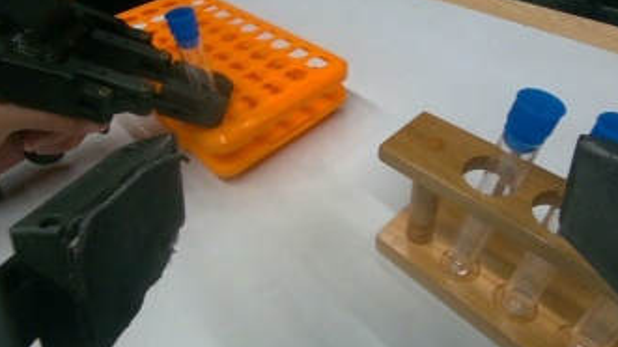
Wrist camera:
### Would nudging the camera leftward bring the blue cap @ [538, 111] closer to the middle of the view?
no

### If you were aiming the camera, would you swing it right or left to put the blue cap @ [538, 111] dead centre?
right

